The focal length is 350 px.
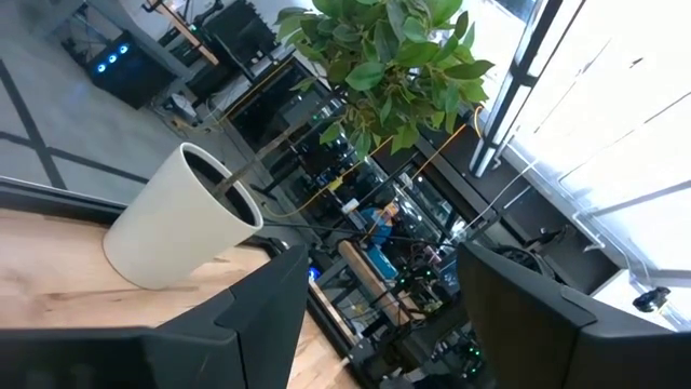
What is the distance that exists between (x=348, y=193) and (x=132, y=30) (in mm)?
2942

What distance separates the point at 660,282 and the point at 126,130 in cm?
586.5

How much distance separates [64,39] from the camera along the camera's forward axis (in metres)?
3.100

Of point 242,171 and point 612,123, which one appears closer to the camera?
point 242,171

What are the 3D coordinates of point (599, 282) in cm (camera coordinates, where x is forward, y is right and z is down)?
(445.1, 322.3, 108.3)

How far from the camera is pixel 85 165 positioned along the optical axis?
6.818 feet

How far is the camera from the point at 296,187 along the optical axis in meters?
4.919

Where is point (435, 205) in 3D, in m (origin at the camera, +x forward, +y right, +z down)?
(4.652, 1.151, 0.101)

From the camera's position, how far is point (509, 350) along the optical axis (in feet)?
0.253

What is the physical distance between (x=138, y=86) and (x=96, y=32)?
649 mm

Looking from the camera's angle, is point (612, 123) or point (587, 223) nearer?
point (612, 123)

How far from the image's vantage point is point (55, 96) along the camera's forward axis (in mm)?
2340

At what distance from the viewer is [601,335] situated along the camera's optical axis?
5.3 cm

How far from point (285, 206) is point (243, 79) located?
1.802 metres

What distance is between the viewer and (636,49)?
2502 millimetres

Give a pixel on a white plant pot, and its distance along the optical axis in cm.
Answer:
[178, 220], 36.8 cm

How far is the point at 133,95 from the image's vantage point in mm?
3298

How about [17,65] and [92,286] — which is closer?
[92,286]
